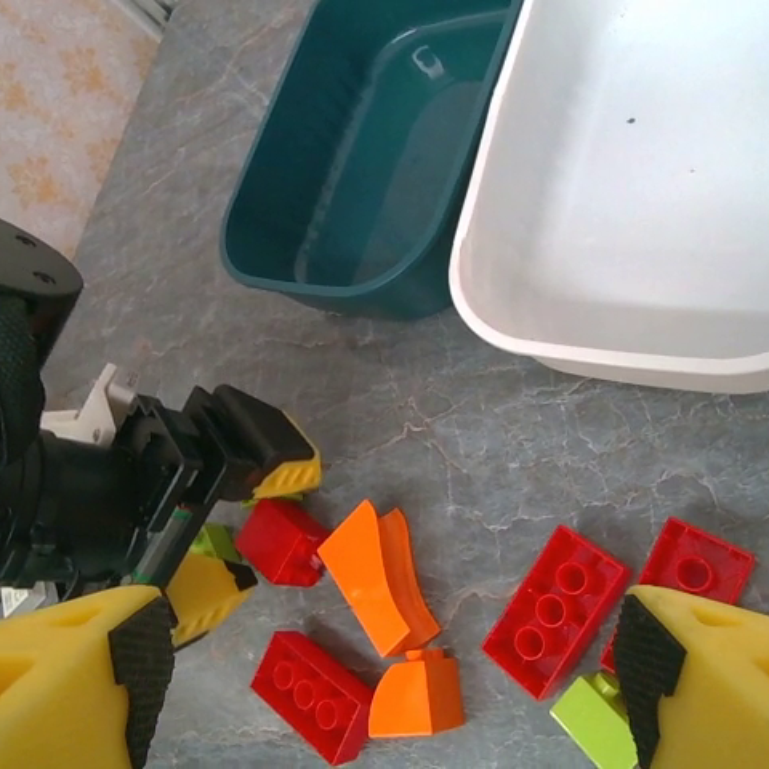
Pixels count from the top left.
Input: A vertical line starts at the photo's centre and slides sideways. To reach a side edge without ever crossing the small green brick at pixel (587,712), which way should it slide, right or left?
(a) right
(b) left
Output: b
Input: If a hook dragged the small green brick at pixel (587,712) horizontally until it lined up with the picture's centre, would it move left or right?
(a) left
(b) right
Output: a
